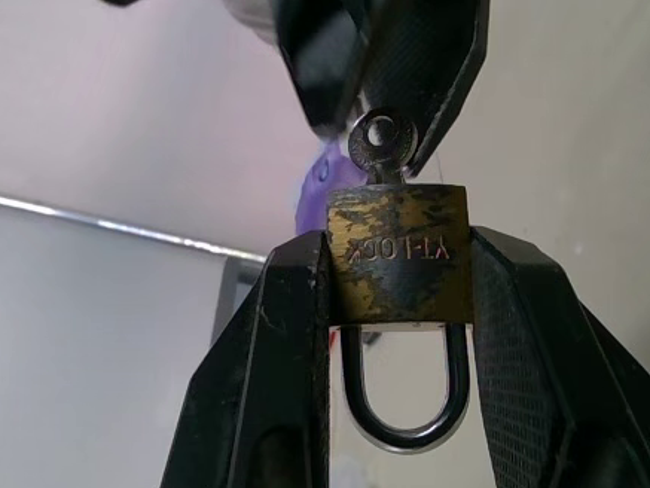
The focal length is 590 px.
Ranking the spot at pixel 484,362 and the spot at pixel 179,280 by distance from the camera, which comes out farther? -> spot at pixel 179,280
So is the spot at pixel 488,390 further from the camera than 6.3 cm, would you say? -> Yes
What distance is the spot at pixel 439,292 from the camera at in centimeters? Leave out the unit. -> 9.3
Which object has the greater depth, the spot at pixel 256,393 or the spot at pixel 363,158? -> spot at pixel 363,158
what depth is the spot at pixel 588,458 at
Use centimeters. Leave out the unit. -> 6.1
Judging from the image, how far is the spot at pixel 488,390 from the spot at pixel 179,280 in centimeters? Leave out the unit. -> 92.9
